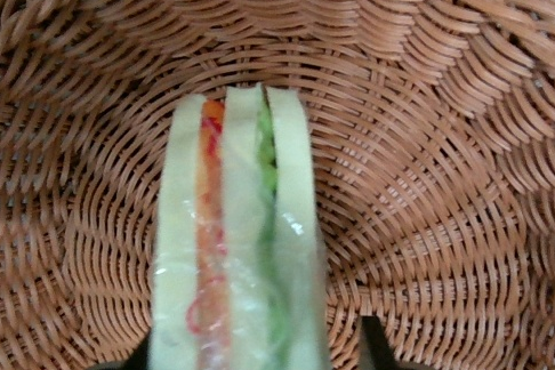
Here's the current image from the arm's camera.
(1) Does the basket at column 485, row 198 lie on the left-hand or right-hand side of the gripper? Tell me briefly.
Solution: right
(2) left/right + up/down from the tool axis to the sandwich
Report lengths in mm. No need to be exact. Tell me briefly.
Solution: Roughly 8 millimetres to the left and 30 millimetres up.
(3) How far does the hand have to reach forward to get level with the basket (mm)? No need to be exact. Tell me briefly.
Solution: Roughly 21 millimetres ahead of the tips.
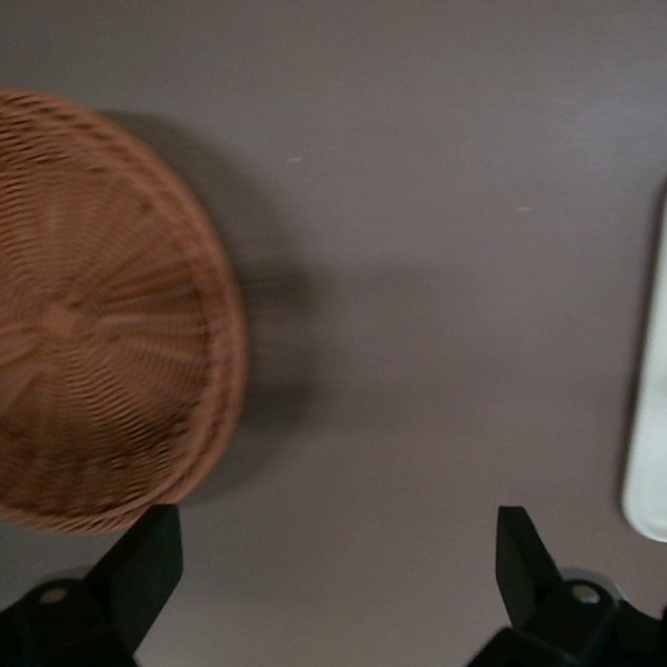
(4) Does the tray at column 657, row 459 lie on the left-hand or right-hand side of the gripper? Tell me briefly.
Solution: right
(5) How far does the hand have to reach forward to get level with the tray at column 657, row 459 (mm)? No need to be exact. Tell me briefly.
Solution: Roughly 203 millimetres ahead of the tips.
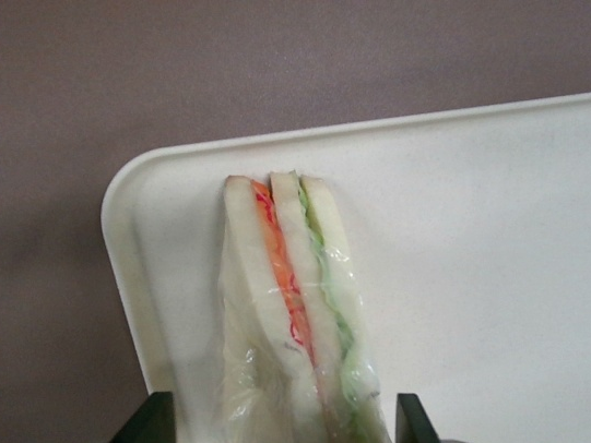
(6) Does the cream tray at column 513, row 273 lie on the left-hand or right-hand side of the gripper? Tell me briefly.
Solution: right
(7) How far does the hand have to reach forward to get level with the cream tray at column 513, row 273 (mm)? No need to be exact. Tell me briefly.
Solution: Roughly 92 millimetres ahead of the tips.
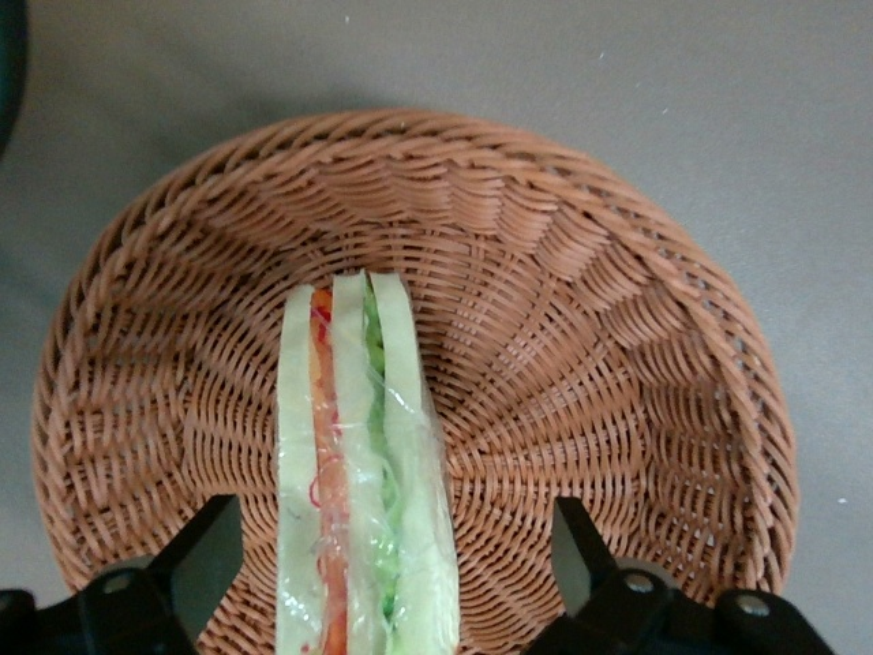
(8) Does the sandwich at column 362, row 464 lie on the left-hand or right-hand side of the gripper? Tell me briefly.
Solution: left
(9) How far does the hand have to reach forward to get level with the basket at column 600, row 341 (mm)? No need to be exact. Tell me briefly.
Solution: Roughly 63 millimetres ahead of the tips.
